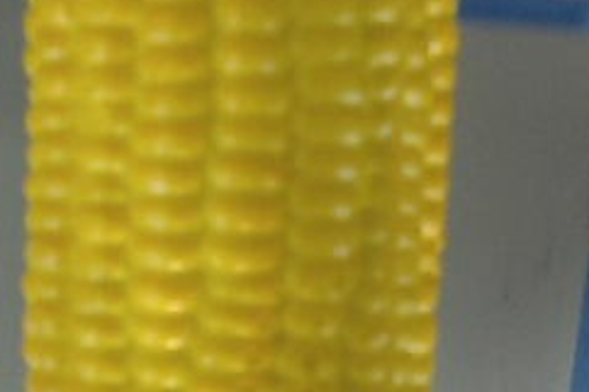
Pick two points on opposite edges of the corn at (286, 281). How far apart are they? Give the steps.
Actual size: about 5.0 cm
Opposite edges: (25, 279), (436, 283)
Apparent size = sqrt((436 - 25)^2 + (283 - 279)^2) = 411 px
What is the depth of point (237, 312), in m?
0.129
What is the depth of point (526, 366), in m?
0.322
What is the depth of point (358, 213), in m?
0.129
